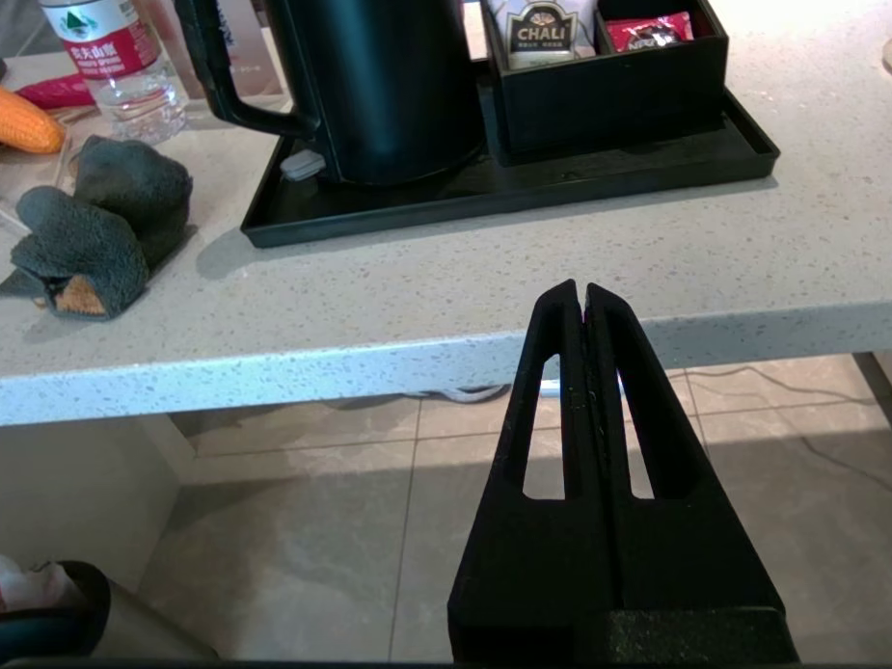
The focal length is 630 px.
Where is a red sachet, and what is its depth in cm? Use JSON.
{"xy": [662, 29], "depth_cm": 49.8}
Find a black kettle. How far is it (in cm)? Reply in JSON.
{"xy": [369, 37], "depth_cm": 40.1}
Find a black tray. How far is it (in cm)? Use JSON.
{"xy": [310, 210], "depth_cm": 45.2}
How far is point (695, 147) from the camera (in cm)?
46.2
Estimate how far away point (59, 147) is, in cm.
58.1
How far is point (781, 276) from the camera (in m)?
0.36
